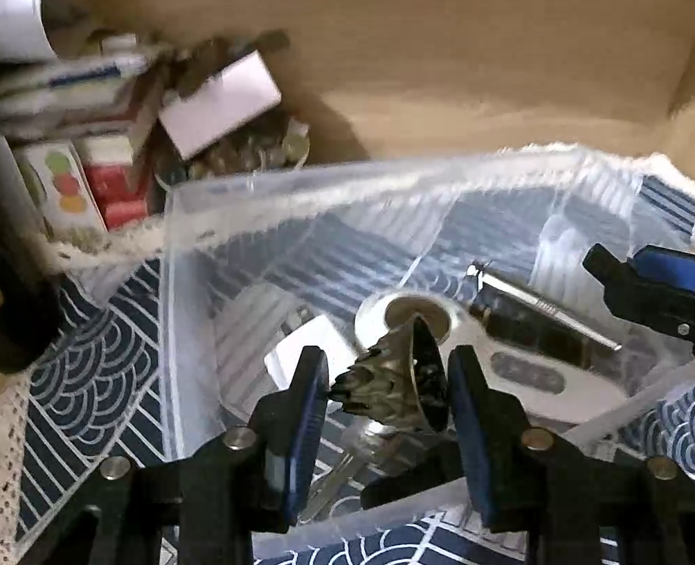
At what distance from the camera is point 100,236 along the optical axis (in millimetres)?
230

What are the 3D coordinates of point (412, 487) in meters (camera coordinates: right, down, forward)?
(0.026, 0.088, 0.167)

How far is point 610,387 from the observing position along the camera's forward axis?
186 mm

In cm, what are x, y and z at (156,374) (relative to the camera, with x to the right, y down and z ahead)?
(-9.7, 4.7, 19.6)

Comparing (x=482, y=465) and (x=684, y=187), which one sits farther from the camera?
(x=684, y=187)

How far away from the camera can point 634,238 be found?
0.226 meters

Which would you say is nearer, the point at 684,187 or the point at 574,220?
the point at 574,220

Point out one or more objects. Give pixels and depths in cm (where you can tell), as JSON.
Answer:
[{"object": "clear plastic bin", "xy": [196, 248]}, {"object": "small brass bell", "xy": [401, 376], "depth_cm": 10.6}, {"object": "cardboard wall", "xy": [459, 33], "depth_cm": 28.5}, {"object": "dark metal lighter", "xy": [536, 320], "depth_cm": 21.6}, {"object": "white tape roll", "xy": [372, 319], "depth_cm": 18.8}]

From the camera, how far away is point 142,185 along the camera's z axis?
232mm

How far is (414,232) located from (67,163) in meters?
0.222

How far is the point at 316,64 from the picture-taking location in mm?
290

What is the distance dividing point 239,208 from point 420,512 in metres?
0.189

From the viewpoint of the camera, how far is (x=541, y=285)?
25.5cm

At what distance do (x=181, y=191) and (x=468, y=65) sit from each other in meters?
0.253

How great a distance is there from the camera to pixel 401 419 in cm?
10.5

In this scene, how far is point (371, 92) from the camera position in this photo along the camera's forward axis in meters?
0.315

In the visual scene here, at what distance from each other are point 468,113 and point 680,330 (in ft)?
0.920

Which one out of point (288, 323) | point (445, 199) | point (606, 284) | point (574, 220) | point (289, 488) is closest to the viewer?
point (289, 488)
